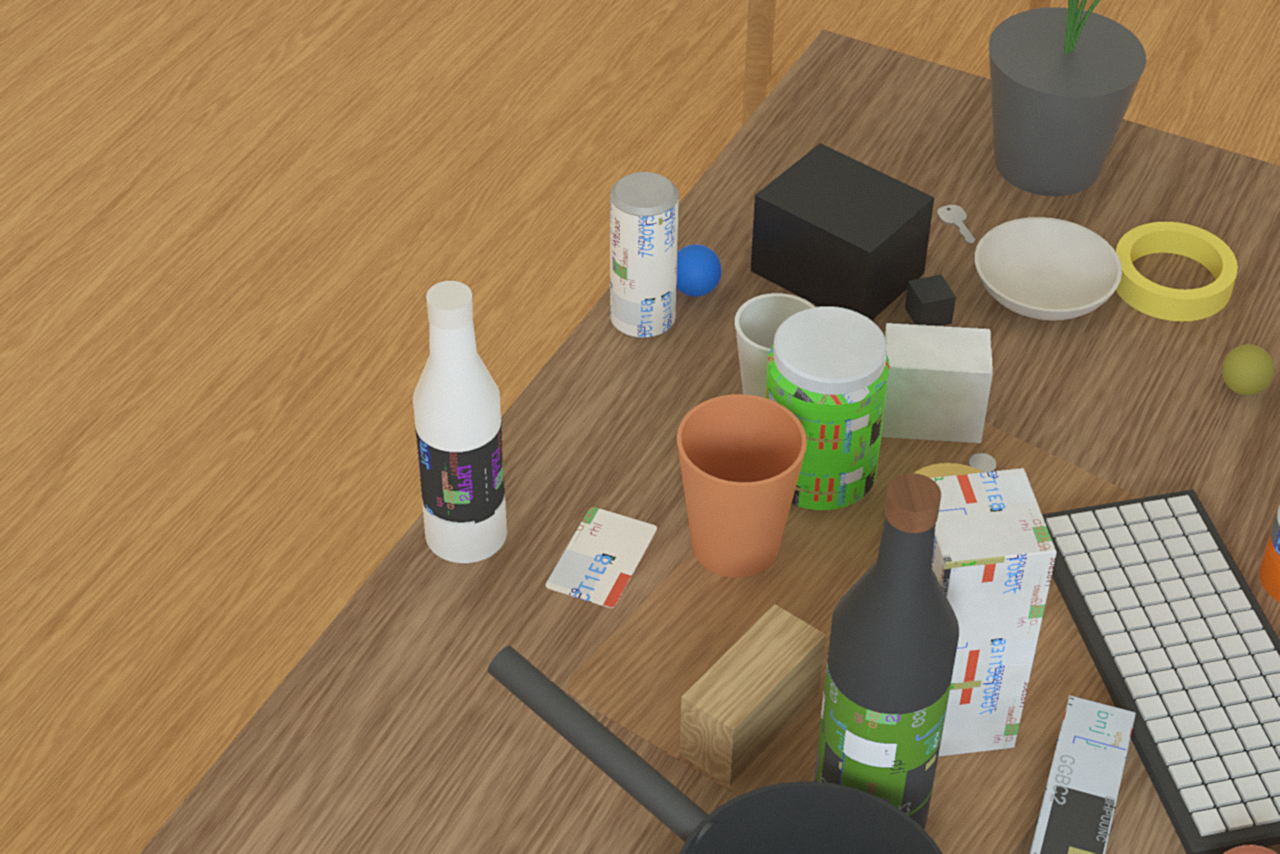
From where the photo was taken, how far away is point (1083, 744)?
138.9 centimetres

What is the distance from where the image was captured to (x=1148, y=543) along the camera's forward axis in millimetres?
1547

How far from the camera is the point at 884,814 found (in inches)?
50.92

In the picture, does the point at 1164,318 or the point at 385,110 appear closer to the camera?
the point at 1164,318

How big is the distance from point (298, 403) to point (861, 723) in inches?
56.80

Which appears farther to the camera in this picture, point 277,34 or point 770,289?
point 277,34

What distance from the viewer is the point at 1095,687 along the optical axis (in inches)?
58.02

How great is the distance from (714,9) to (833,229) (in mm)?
1590

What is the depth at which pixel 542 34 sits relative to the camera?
316.5cm

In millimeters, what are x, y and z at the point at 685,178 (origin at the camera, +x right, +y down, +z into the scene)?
(62, -340, 2922)

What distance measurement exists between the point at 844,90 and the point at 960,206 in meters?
0.192

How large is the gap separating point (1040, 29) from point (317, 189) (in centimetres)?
132.0

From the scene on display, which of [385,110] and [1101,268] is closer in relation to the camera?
[1101,268]

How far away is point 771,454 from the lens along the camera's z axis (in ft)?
5.048

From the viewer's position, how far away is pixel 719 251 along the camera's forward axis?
71.09 inches

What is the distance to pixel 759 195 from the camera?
68.03 inches

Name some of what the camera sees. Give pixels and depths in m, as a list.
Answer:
- jar (832, 400): 1.507 m
- card (601, 557): 1.556 m

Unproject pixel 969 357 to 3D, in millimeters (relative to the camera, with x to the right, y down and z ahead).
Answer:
(247, -52, 1602)
